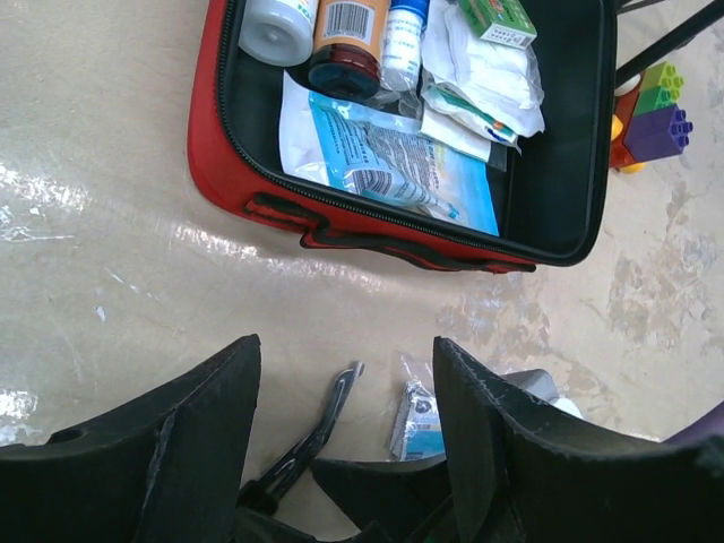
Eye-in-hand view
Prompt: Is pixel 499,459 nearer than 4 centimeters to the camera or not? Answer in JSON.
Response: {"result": false}

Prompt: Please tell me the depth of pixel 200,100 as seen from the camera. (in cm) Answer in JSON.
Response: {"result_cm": 21.0}

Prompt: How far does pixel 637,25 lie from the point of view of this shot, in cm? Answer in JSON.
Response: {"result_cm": 47.8}

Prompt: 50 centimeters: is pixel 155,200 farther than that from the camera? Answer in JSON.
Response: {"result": false}

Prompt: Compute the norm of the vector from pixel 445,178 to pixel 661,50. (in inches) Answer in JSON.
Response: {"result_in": 7.6}

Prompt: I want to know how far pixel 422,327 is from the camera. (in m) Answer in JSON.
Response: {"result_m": 0.325}

